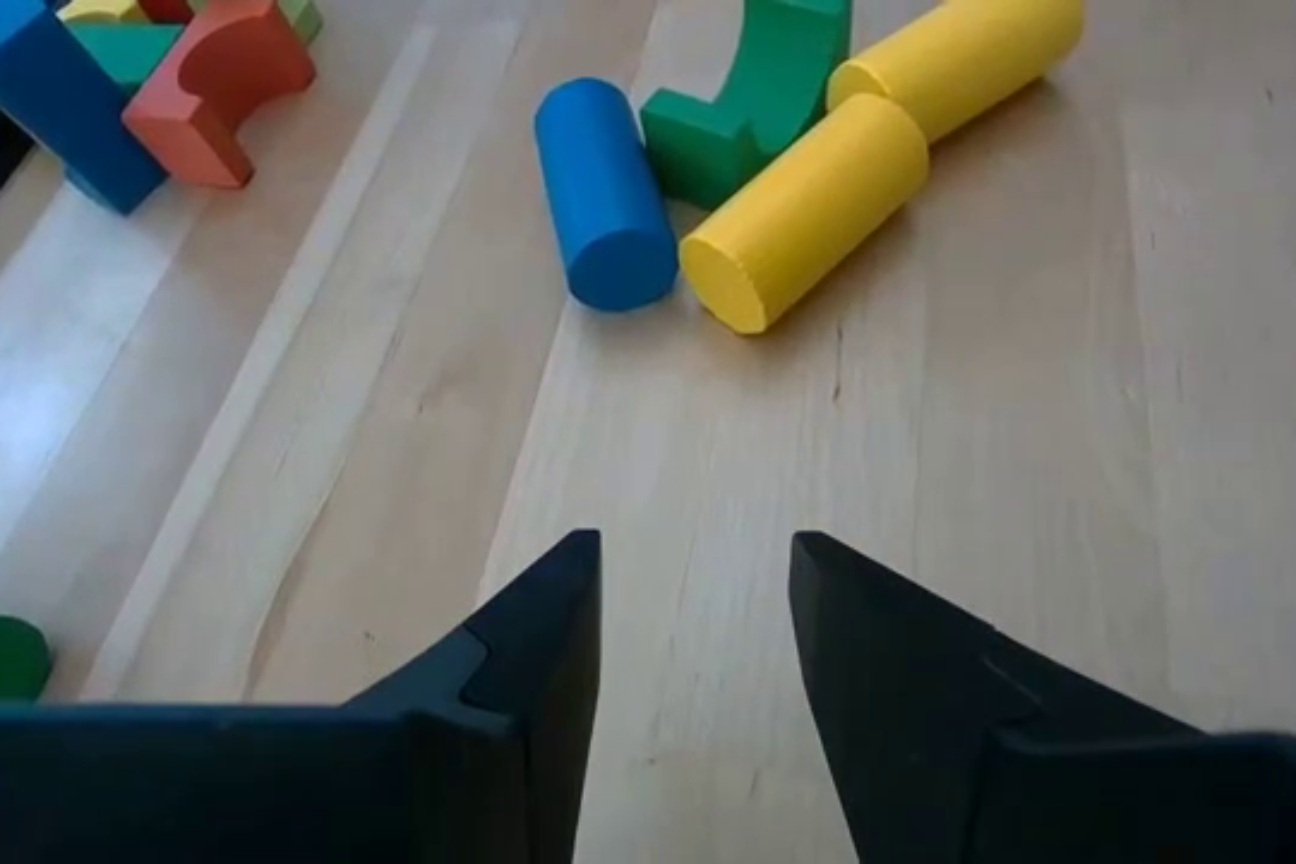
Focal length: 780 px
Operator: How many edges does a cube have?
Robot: A cube has twelve edges.
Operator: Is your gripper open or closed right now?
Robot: My gripper is open, with a gap between its two jaws.
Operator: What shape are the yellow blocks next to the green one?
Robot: They are cylinders.
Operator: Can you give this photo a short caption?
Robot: Colourful toy blocks on a wooden surface
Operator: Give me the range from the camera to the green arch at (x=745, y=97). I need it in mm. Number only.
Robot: 210
